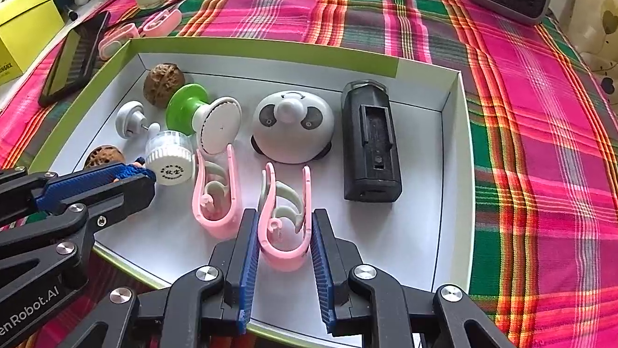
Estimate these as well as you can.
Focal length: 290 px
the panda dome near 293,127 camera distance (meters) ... 0.15
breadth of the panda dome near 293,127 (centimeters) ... 4
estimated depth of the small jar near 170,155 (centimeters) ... 13
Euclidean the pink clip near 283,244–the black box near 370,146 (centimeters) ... 6
